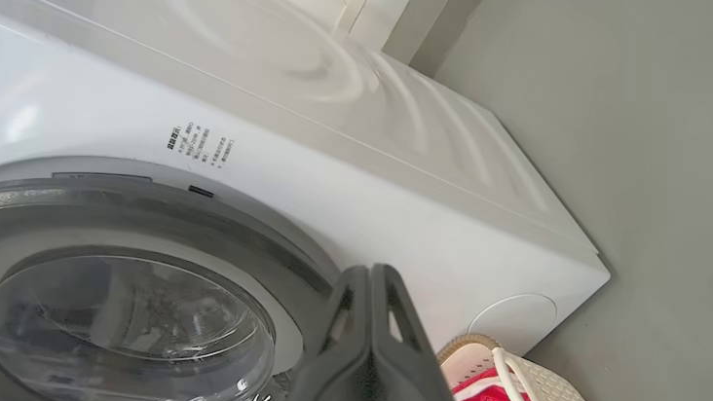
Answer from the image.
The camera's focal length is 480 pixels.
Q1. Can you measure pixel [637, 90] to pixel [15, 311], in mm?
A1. 743 mm

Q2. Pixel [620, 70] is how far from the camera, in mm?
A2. 622 mm

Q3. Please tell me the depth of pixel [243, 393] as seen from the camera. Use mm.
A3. 574 mm

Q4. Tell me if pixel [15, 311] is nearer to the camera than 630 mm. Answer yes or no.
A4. yes

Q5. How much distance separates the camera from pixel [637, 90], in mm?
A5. 590 mm

